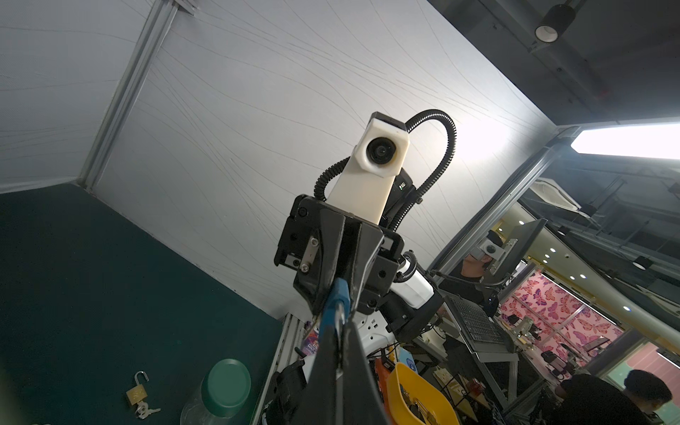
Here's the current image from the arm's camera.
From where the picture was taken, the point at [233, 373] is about 43.8 cm away.
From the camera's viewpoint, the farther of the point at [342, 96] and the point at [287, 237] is the point at [342, 96].
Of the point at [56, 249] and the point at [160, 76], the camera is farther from the point at [160, 76].
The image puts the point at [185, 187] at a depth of 73.1 cm.
